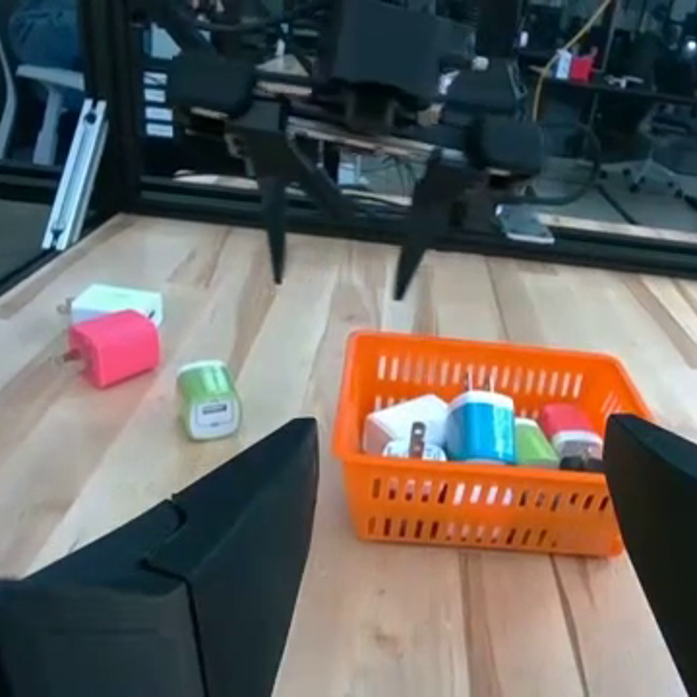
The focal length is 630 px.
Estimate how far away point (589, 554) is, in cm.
29.8
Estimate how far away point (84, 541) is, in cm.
27.1
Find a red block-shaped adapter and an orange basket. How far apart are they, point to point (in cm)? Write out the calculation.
Red block-shaped adapter: pixel (117, 345), depth ~ 36.4 cm
Orange basket: pixel (452, 504), depth ~ 27.7 cm
Gap in the image plane ~ 20.1 cm
Depth gap = 36.4 - 27.7 = 8.7 cm
Straight-line distance = sqrt(gap in the image plane**2 + depth gap**2) = sqrt(20.1**2 + 8.7**2) = 21.9 cm
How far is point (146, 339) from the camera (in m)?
0.378
